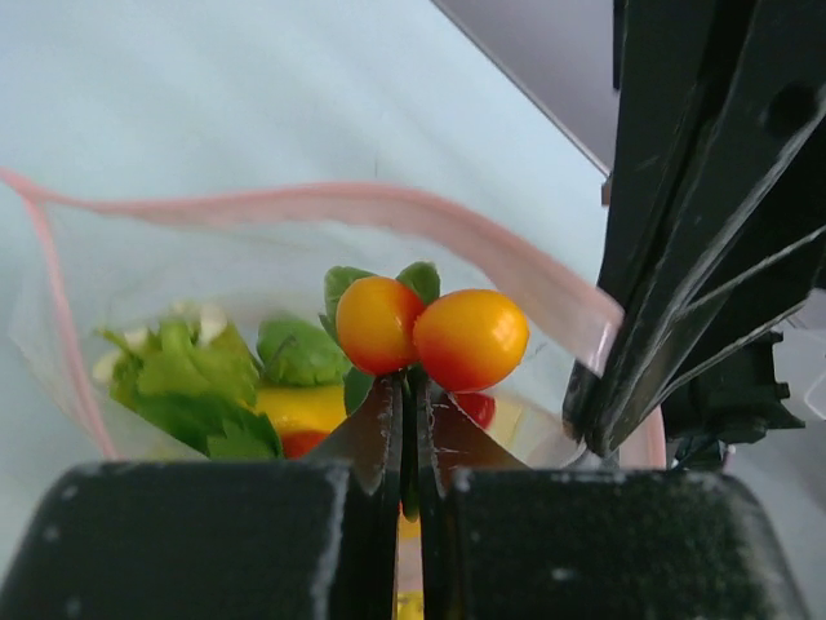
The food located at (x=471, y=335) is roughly 0.026 metres across.
